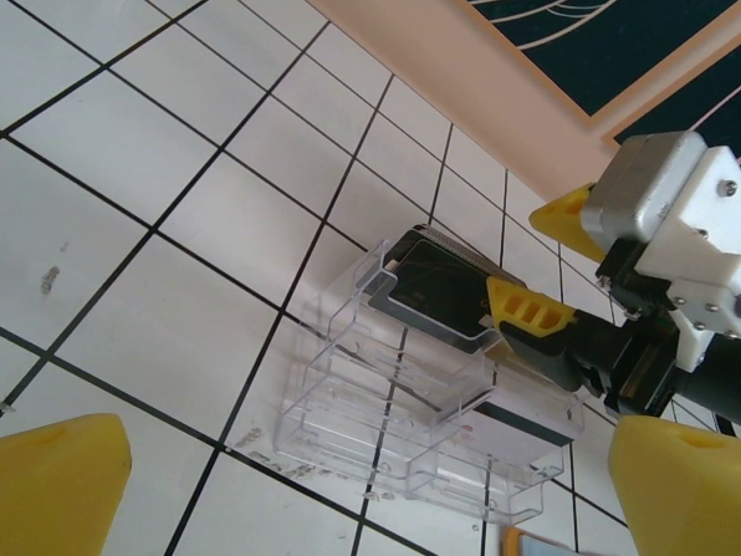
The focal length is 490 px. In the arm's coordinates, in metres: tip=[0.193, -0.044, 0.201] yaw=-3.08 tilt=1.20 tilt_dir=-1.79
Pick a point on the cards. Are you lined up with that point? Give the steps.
Cards: pixel (432, 292)
Where the gripper would land if lowered straight down: (117, 546)
Error right in the picture ~ 0.117 m
Error up in the picture ~ 0.132 m
Picture right, in the arm's axes = (cos(yaw), sin(yaw)) = (cos(-3.08), sin(-3.08)) = (-0.998, -0.062)
Picture up, in the arm's axes = (-sin(yaw), cos(yaw)) = (0.062, -0.998)
Move = error right * picture right + error up * picture up = 0.117 * (-0.998, -0.062) + 0.132 * (0.062, -0.998) = (-0.109, -0.139) m
Target = tip + move = (0.193, -0.044) + (-0.109, -0.139) = (0.084, -0.183) m
Length of the move = sqrt((-0.109)**2 + (-0.139)**2) = 0.177 m
Lined up (within 0.02 m)? 0.177 >= 0.02, so no
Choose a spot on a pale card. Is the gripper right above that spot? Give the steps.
Pale card: pixel (526, 429)
Where the gripper would land if lowered straight down: (117, 546)
Error right in the picture ~ 0.221 m
Error up in the picture ~ 0.079 m
Picture right, in the arm's axes = (cos(yaw), sin(yaw)) = (cos(-3.08), sin(-3.08)) = (-0.998, -0.062)
Picture up, in the arm's axes = (-sin(yaw), cos(yaw)) = (0.062, -0.998)
Move = error right * picture right + error up * picture up = 0.221 * (-0.998, -0.062) + 0.079 * (0.062, -0.998) = (-0.216, -0.093) m
Target = tip + move = (0.193, -0.044) + (-0.216, -0.093) = (-0.023, -0.137) m
Length of the move = sqrt((-0.216)**2 + (-0.093)**2) = 0.235 m
Lined up (within 0.02 m)? 0.235 >= 0.02, so no
